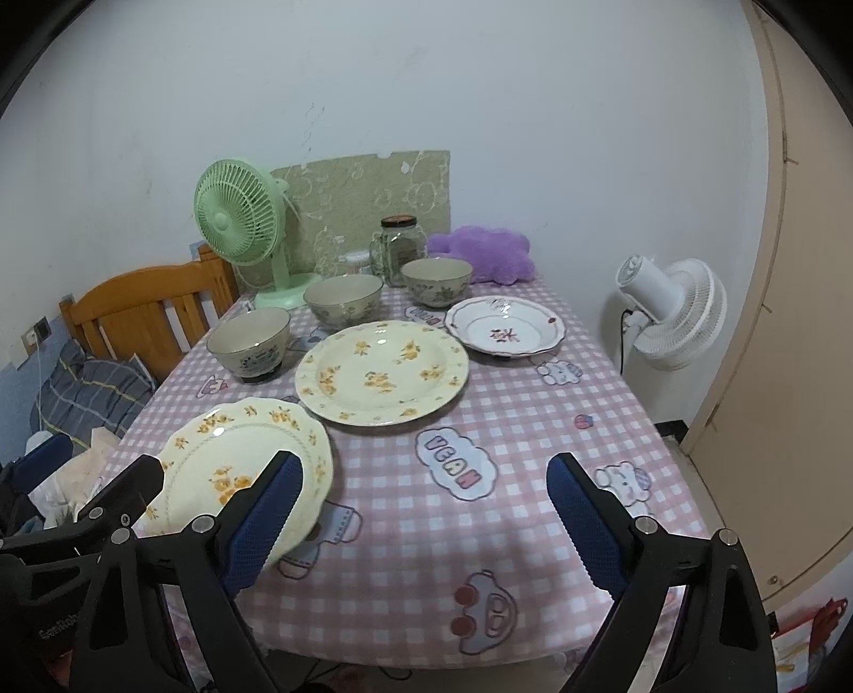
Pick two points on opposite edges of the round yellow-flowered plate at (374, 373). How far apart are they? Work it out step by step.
Real size: about 20.3 cm
Opposite edges: (297, 388), (467, 358)
Size in pixels = sqrt((467 - 297)^2 + (388 - 358)^2) = 173 px
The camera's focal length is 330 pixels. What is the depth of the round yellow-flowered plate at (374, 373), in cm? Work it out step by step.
Distance from the camera = focal length * real size / size in pixels = 330 * 20.3 / 173 = 38.7 cm
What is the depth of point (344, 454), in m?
0.32
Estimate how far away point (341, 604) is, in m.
0.19
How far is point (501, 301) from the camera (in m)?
0.53
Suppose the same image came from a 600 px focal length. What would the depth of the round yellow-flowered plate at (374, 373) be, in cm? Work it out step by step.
Distance from the camera = focal length * real size / size in pixels = 600 * 20.3 / 173 = 70.4 cm
